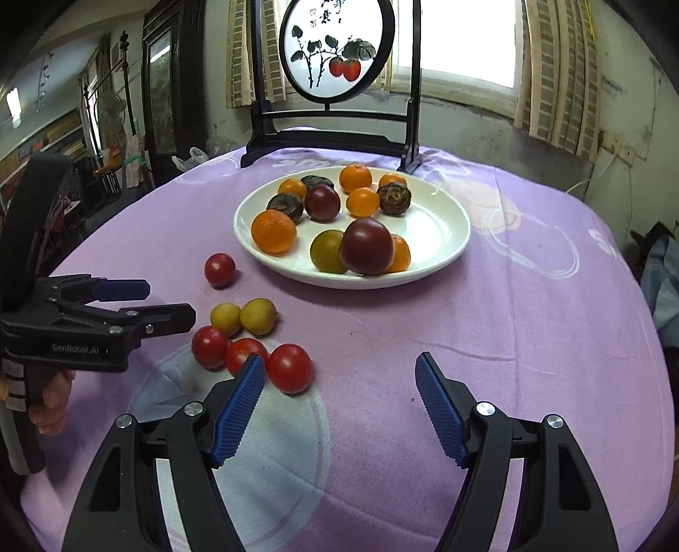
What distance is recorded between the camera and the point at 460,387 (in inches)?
3.41

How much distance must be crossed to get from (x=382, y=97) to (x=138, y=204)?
0.960 m

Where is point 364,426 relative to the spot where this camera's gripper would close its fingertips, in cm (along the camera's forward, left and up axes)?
(1.2, -1.3, -4.6)

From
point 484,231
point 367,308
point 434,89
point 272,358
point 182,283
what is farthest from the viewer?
point 434,89

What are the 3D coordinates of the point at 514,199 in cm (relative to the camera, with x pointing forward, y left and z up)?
(34.5, -28.8, 14.9)

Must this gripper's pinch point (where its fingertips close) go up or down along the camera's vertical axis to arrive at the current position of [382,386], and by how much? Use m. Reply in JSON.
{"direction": "down", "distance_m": 0.026}

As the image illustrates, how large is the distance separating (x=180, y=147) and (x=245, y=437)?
165.0cm

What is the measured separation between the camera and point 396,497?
0.355ft

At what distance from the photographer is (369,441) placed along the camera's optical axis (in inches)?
5.28

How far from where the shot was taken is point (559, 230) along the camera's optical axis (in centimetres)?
28.3

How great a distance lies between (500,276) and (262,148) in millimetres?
548

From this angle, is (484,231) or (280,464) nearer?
(280,464)

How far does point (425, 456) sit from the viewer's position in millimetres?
125

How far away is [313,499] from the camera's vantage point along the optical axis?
0.109 m

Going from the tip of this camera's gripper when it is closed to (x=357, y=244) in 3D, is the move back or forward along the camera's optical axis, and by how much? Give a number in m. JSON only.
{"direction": "forward", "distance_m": 0.038}

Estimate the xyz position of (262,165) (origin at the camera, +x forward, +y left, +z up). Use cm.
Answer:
(46.6, 15.7, 24.7)

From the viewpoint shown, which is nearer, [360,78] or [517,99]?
[360,78]

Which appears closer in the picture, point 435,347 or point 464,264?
point 435,347

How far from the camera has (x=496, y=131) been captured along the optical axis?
733 mm

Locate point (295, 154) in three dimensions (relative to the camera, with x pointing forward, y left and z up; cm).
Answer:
(50.7, 9.9, 29.1)

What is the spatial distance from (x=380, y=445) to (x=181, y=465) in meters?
0.116

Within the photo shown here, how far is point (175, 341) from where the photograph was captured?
18.4cm

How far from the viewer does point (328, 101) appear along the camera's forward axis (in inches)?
15.82

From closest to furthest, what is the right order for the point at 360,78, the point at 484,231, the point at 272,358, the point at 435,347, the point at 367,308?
the point at 272,358
the point at 435,347
the point at 367,308
the point at 484,231
the point at 360,78

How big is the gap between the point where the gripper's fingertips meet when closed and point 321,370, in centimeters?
4.6

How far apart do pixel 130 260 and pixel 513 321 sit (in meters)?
0.440

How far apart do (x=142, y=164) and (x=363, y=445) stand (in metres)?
2.011
